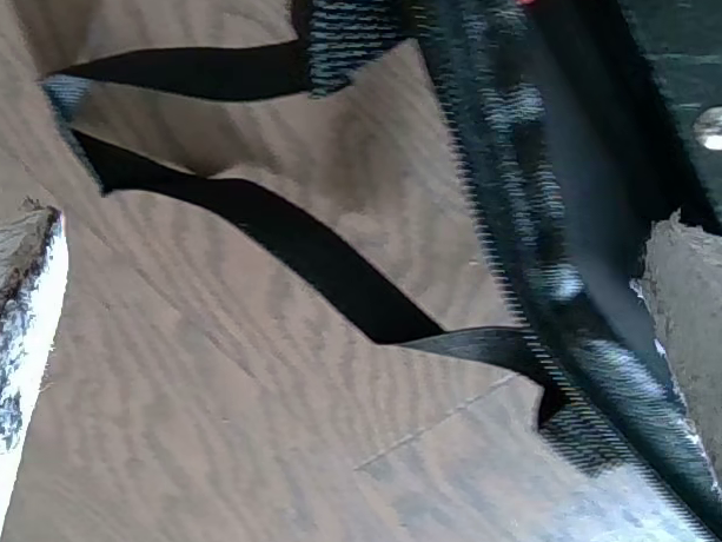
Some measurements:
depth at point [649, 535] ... 16 in
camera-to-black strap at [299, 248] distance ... 13 in
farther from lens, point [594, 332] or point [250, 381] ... Point [250, 381]
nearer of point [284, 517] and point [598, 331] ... Point [598, 331]
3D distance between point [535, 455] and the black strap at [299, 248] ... 7 in
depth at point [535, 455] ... 15 in
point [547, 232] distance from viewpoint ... 6 in
